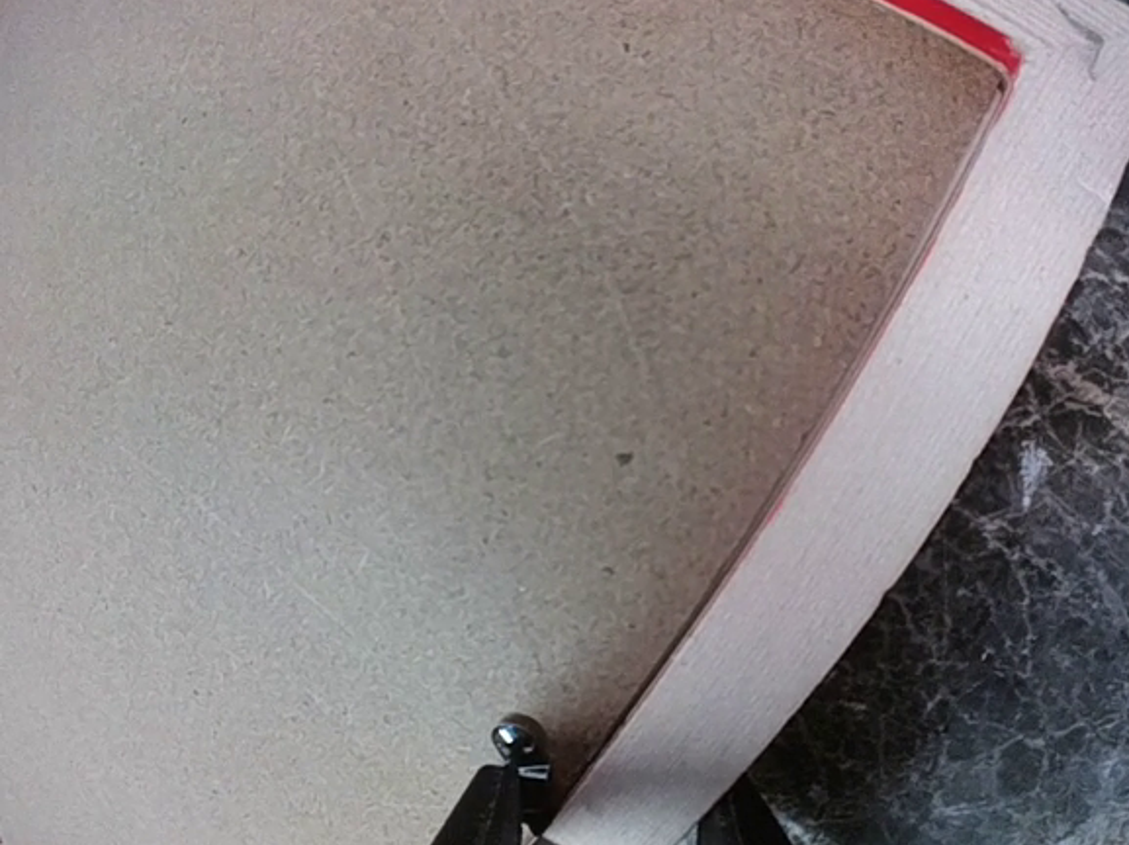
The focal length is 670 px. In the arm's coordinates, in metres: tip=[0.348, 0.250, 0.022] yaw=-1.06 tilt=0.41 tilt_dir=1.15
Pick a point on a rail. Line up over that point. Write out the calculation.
Rail: pixel (920, 417)
Where the gripper would land: (610, 795)
Gap right in the picture: about 0.039 m
Gap up in the picture: about 0.058 m
Picture right, in the arm's axes = (cos(yaw), sin(yaw)) = (cos(-1.06), sin(-1.06)) = (0.489, -0.872)
Picture up, in the arm's axes = (-sin(yaw), cos(yaw)) = (0.872, 0.489)
Move = gap right * picture right + gap up * picture up = 0.039 * (0.489, -0.872) + 0.058 * (0.872, 0.489) = (0.070, -0.006) m
Target = tip + move = (0.348, 0.250) + (0.070, -0.006) = (0.418, 0.244) m
Distance to move = sqrt(0.070^2 + (-0.006)^2) = 0.070 m
Lined up before the move (within 0.02 m)? 0.070 >= 0.02, so no
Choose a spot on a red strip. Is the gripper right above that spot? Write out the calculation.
Red strip: pixel (940, 24)
Where the gripper would land: (610, 795)
Gap right in the picture: about 0.047 m
Gap up in the picture: about 0.114 m
Picture right, in the arm's axes = (cos(yaw), sin(yaw)) = (cos(-1.06), sin(-1.06)) = (0.489, -0.872)
Picture up, in the arm's axes = (-sin(yaw), cos(yaw)) = (0.872, 0.489)
Move = gap right * picture right + gap up * picture up = 0.047 * (0.489, -0.872) + 0.114 * (0.872, 0.489) = (0.122, 0.015) m
Target = tip + move = (0.348, 0.250) + (0.122, 0.015) = (0.470, 0.265) m
Distance to move = sqrt(0.122^2 + 0.015^2) = 0.123 m
Lined up (within 0.02 m)? 0.123 >= 0.02, so no
